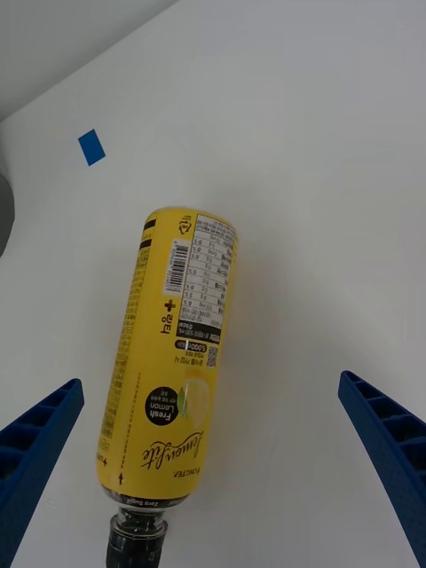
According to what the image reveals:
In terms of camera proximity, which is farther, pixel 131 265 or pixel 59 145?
pixel 59 145

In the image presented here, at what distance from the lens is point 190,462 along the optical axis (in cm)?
18.7

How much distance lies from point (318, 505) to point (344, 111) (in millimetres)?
278

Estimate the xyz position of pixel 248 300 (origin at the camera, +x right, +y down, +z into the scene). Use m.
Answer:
(0.028, 0.010, 0.250)

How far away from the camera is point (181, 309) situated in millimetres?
196

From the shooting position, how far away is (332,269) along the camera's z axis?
240 mm

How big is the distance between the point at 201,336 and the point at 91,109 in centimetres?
27.2

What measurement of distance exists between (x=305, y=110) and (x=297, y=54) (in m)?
0.059

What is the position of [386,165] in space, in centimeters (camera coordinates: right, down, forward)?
(12.8, -8.7, 24.9)

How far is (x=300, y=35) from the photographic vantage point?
0.984 feet

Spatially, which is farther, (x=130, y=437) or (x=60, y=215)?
(x=60, y=215)

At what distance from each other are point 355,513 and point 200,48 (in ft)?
1.277

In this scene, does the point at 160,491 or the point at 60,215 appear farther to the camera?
the point at 60,215

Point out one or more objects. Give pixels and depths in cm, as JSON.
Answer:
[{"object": "PET bottle", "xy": [168, 355], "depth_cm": 19.0}]

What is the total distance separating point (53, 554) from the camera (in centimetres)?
23.7

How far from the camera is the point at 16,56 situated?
1.091ft

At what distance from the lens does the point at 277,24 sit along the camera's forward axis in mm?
310

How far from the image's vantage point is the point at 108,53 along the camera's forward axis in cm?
35.5
